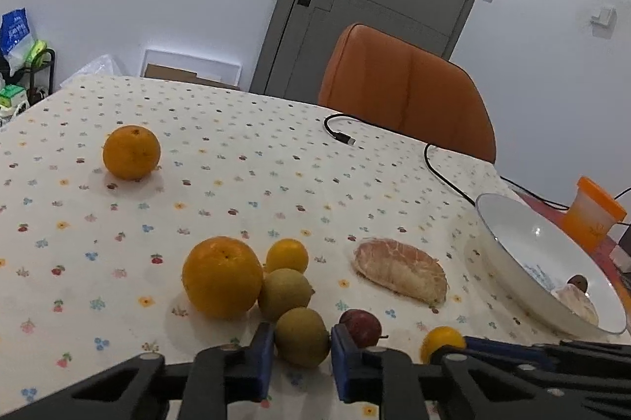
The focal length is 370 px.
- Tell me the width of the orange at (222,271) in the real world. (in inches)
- 1.5 inches
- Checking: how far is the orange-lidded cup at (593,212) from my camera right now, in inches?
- 16.9 inches
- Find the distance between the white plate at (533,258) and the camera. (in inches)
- 13.9 inches
